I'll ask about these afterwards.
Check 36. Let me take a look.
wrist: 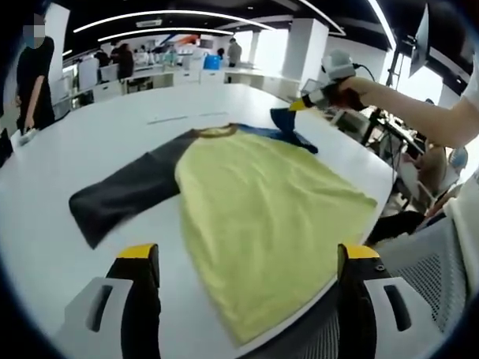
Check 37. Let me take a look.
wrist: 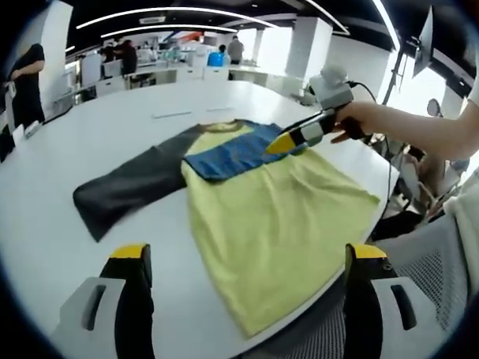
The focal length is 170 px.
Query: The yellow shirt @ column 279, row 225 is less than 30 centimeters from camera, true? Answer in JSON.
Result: {"value": true}
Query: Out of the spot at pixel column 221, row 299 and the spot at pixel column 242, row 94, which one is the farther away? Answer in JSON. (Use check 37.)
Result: {"value": "spot at pixel column 242, row 94"}
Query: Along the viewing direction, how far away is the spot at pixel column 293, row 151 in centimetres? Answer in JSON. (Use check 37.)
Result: {"value_cm": 35.6}
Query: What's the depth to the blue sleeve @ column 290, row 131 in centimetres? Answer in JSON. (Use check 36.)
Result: {"value_cm": 42.5}
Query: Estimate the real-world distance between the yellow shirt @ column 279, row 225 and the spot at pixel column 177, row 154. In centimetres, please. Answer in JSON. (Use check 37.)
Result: {"value_cm": 21.7}
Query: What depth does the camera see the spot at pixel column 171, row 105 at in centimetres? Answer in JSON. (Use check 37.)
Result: {"value_cm": 54.3}
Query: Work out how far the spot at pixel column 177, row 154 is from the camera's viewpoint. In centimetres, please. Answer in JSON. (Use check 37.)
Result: {"value_cm": 29.5}
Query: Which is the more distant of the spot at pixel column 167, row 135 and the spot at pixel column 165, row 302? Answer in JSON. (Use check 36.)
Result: {"value": "spot at pixel column 167, row 135"}
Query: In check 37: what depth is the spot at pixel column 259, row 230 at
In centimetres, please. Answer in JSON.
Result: {"value_cm": 20.0}
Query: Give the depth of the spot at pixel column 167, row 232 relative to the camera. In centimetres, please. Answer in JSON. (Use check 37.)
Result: {"value_cm": 18.6}
